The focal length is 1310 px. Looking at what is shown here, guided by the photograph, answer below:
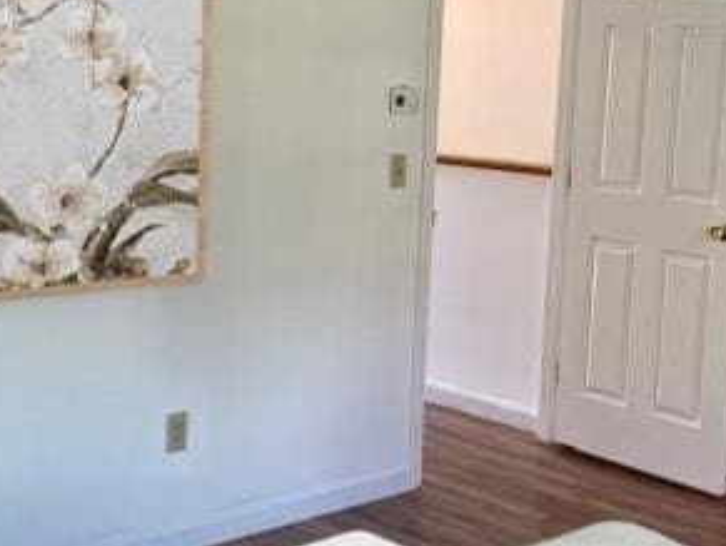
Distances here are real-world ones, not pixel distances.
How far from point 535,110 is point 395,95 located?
1189mm

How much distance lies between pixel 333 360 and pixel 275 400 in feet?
0.78

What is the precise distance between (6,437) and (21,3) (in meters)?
1.07

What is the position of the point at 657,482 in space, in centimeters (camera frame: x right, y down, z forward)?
(103, 73, 452)

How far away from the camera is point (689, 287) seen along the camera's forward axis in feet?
14.2

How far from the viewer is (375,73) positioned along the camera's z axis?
401cm

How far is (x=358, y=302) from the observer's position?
162 inches

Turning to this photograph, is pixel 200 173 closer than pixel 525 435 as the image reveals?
Yes

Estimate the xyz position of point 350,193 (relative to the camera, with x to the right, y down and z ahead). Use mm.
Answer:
(-36, -244, 4014)

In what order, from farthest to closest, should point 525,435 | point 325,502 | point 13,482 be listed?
1. point 525,435
2. point 325,502
3. point 13,482

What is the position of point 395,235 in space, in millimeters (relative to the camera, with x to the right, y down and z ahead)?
(105, -119, 4166)

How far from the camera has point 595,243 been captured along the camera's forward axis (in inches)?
183

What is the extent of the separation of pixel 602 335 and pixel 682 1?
1207 millimetres

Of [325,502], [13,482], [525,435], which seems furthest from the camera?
[525,435]

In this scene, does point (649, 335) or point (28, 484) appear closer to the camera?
point (28, 484)

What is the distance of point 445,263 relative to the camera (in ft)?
17.9

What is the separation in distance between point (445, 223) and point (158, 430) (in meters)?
2.09

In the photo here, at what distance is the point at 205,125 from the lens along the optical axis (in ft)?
11.8

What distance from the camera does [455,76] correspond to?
5413 mm

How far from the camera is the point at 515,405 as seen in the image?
518 cm

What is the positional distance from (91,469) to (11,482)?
0.23 metres

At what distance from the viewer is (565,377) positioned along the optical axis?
4.81 metres

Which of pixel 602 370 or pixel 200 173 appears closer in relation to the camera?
pixel 200 173
